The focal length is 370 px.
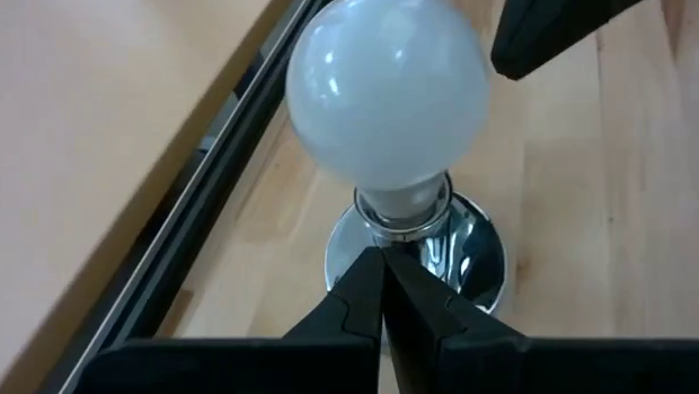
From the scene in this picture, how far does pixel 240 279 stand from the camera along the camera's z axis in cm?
22.9

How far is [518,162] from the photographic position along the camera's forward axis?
23.8 cm

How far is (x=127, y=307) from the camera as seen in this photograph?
215 mm

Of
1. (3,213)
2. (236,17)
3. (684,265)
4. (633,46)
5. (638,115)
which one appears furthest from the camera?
(236,17)

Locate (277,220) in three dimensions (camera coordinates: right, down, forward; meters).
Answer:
(-0.049, 0.016, 0.248)

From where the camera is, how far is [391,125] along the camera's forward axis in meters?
0.09

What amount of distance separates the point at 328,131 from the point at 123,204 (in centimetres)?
24.4

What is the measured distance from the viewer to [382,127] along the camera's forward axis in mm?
94

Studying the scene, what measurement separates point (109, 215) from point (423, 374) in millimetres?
282

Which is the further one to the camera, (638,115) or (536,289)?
(638,115)

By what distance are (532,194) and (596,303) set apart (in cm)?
6.9

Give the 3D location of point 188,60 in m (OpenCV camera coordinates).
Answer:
(-0.164, -0.139, 0.370)

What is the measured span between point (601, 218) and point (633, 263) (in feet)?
0.09

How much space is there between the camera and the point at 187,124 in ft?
1.04

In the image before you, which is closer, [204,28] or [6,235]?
[6,235]

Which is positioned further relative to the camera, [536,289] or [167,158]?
[167,158]

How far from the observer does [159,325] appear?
221 mm

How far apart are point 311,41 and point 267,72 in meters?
0.23

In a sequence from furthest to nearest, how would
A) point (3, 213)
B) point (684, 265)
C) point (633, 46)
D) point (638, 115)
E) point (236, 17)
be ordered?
point (236, 17), point (3, 213), point (633, 46), point (638, 115), point (684, 265)

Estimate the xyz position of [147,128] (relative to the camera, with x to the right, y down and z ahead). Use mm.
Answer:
(-179, -61, 321)

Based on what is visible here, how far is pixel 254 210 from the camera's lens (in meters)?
0.26

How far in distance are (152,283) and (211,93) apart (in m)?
0.19

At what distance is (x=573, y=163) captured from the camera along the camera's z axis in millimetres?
229
